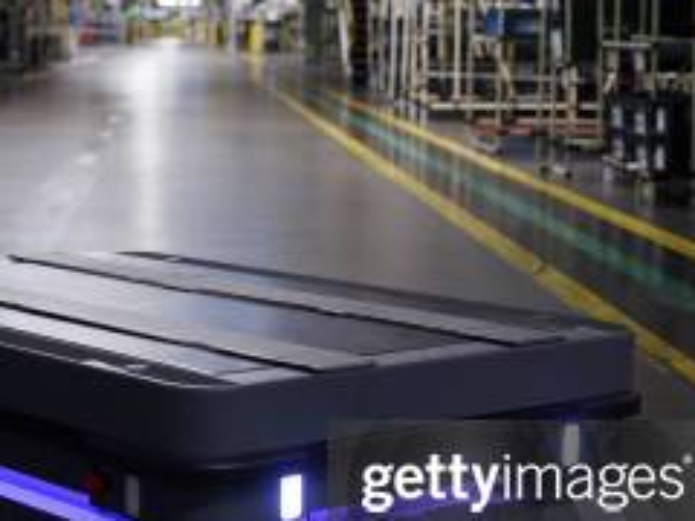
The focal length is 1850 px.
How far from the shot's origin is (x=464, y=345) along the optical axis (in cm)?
386

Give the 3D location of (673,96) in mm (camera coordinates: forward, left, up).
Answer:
(13140, -2240, 1128)

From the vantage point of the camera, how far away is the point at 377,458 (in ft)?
11.7

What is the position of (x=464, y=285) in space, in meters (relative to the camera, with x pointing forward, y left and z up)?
(8.80, -0.55, -0.12)

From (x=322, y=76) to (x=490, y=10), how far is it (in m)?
18.5

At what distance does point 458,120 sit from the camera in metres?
23.1

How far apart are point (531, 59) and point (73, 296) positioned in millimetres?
18720

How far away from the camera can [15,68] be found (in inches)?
1785

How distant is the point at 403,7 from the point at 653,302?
16.8 m

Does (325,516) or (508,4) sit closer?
(325,516)

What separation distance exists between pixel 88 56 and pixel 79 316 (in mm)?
64635

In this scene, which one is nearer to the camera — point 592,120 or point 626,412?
point 626,412

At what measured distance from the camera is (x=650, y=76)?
13.5 meters

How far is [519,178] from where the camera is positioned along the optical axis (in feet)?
48.6

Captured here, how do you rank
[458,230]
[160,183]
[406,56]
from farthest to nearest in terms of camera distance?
[406,56] → [160,183] → [458,230]

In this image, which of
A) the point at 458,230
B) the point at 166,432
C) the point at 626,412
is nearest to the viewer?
the point at 166,432

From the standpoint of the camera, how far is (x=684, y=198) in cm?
1308

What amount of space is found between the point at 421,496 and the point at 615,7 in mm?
11350

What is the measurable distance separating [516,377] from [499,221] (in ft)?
25.8

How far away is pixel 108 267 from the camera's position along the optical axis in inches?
198

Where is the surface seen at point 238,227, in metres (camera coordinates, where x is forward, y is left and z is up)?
(11.19, 0.65, 0.20)

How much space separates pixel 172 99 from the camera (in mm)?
29728

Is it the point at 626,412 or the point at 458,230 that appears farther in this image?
the point at 458,230
